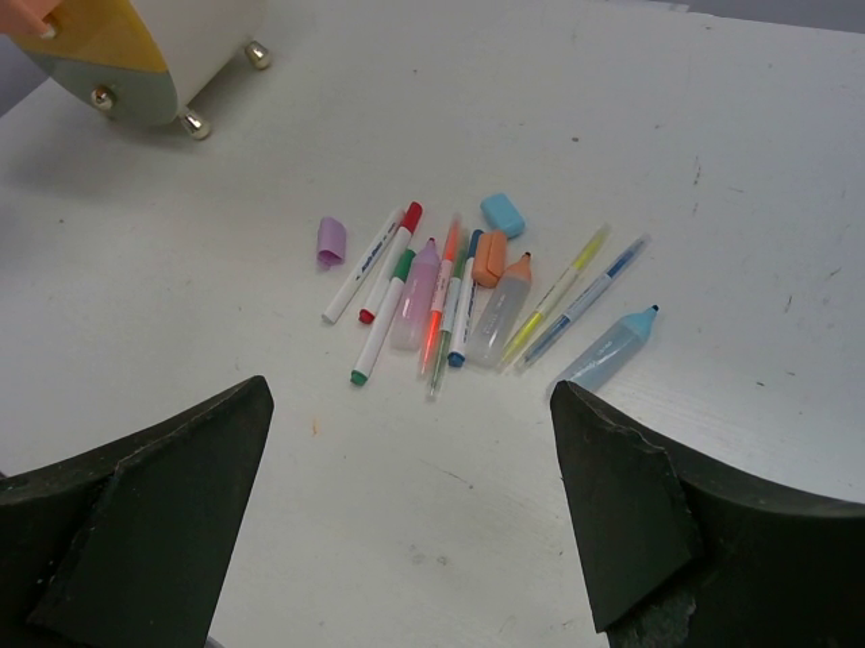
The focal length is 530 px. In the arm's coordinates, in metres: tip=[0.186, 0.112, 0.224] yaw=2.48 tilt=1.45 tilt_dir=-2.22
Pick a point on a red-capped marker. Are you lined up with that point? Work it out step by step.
Red-capped marker: at (412, 215)
Where the gripper would land, going straight down: (483, 539)
Error right in the image ≈ -0.047 m
Error up in the image ≈ 0.267 m
Image right, in the arm's axes = (cos(yaw), sin(yaw)) = (cos(2.48), sin(2.48)) = (-0.789, 0.614)
Image up, in the arm's axes = (-sin(yaw), cos(yaw)) = (-0.614, -0.789)
Move = error right × image right + error up × image up = -0.047 × (-0.789, 0.614) + 0.267 × (-0.614, -0.789) = (-0.127, -0.240) m
Goal = tip + move = (0.186, 0.112) + (-0.127, -0.240) = (0.059, -0.128) m
Distance to move = √((-0.127)² + (-0.240)²) = 0.272 m
Lined up (within 0.02 m)? 0.272 ≥ 0.02, so no
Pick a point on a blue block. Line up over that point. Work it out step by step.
Blue block: at (503, 216)
Where the gripper would land, going straight down: (483, 539)
Error right in the image ≈ 0.030 m
Error up in the image ≈ 0.245 m
Image right, in the arm's axes = (cos(yaw), sin(yaw)) = (cos(2.48), sin(2.48)) = (-0.789, 0.614)
Image up, in the arm's axes = (-sin(yaw), cos(yaw)) = (-0.614, -0.789)
Move = error right × image right + error up × image up = 0.030 × (-0.789, 0.614) + 0.245 × (-0.614, -0.789) = (-0.174, -0.175) m
Goal = tip + move = (0.186, 0.112) + (-0.174, -0.175) = (0.012, -0.063) m
Distance to move = √((-0.174)² + (-0.175)²) = 0.247 m
Lined up before moving (within 0.02 m)? 0.247 ≥ 0.02, so no
